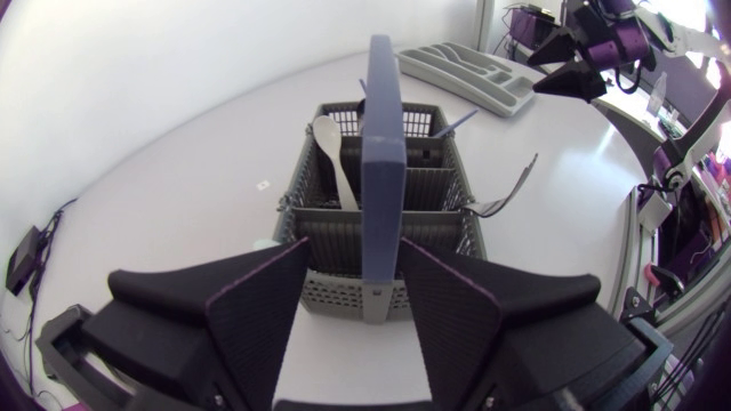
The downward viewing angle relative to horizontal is 51 degrees.
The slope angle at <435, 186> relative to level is 77 degrees.
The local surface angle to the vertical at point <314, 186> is 3 degrees.
